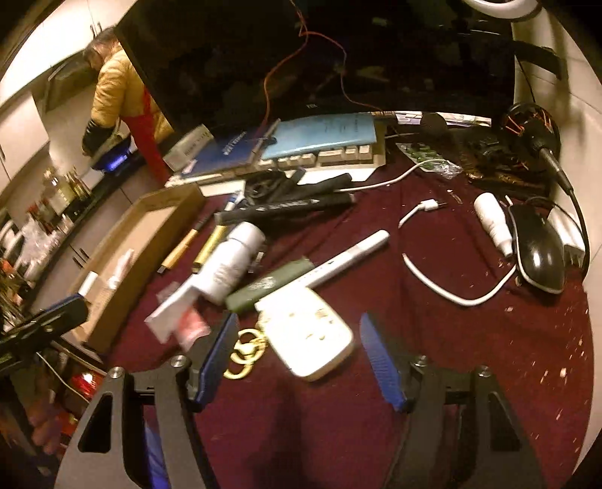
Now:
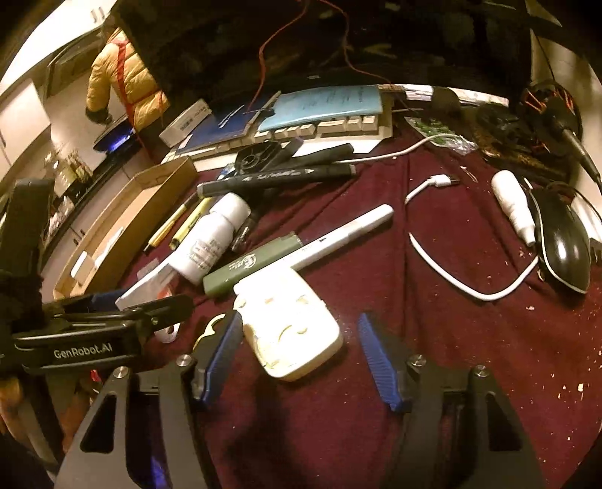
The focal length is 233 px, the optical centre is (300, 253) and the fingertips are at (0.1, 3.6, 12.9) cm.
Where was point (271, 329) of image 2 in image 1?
[294, 338]
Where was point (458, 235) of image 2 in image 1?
[445, 252]
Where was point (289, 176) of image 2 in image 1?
[297, 206]
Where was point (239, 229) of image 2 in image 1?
[255, 254]
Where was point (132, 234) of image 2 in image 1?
[147, 257]
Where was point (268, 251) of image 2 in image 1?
[284, 273]
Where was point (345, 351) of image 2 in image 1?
[355, 355]
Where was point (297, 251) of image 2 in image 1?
[310, 273]
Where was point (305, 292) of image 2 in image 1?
[321, 306]
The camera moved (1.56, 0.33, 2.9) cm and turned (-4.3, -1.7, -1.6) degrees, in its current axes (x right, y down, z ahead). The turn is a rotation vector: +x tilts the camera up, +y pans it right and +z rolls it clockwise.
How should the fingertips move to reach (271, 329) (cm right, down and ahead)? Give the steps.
Same point in image 1: (294, 338)
Lens distortion: small
With the camera's turn undone = (294, 338) rotated by (4.3, 1.7, 1.6) degrees = (299, 319)
Disparity in x = 299 − 271 = 28 px
Pixels from centre = 299 − 300 = -1 px
Depth = (focal length × move right − pixels from centre × move ahead) / disparity = (233 × 1.56 − (-1) × 2.9) / 28 = (363.48 − (-2.9)) / 28 = 366.38 / 28 = 13.1 cm
Right of the camera ≈ -1.7 cm
Down from the camera ≈ 4.5 cm
Offset = (right, down, depth) − fingertips = (-1.7, 4.5, 13.1) − (0.1, 3.6, 12.9) = (-1.8, 0.9, 0.2) cm
Is that point where the fingertips would close? yes
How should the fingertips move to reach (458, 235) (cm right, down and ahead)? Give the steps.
Same point in image 1: (445, 252)
Lens distortion: too large to triangulate
Estimated depth ≈ 14.2 cm
Right of the camera ≈ 11.6 cm
Down from the camera ≈ -1.3 cm
Offset = (right, down, depth) − fingertips = (11.6, -1.3, 14.2) − (0.1, 3.6, 12.9) = (11.5, -4.9, 1.3) cm
Is that point where the fingertips would close? no
